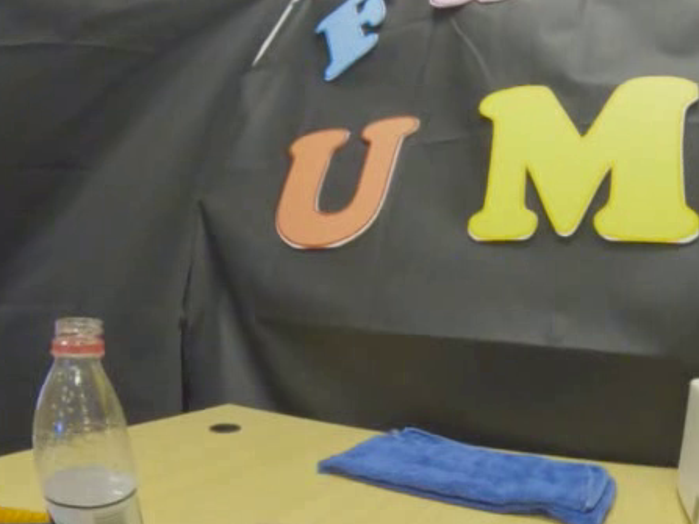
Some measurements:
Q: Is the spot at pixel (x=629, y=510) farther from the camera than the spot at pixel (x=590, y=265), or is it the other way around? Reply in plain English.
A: That would be the spot at pixel (x=590, y=265).
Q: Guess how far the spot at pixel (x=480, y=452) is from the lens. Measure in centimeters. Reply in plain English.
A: Around 61.7 cm.
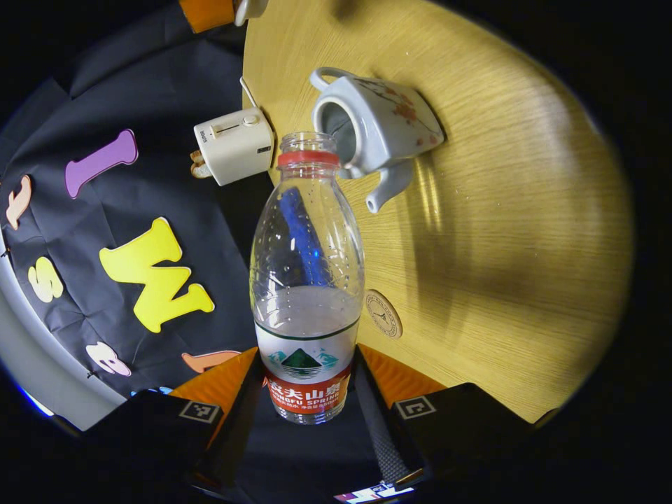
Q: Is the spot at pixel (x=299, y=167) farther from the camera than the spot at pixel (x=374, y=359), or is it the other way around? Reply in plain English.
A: That would be the spot at pixel (x=374, y=359).
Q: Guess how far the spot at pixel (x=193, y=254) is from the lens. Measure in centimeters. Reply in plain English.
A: Around 51.7 cm.
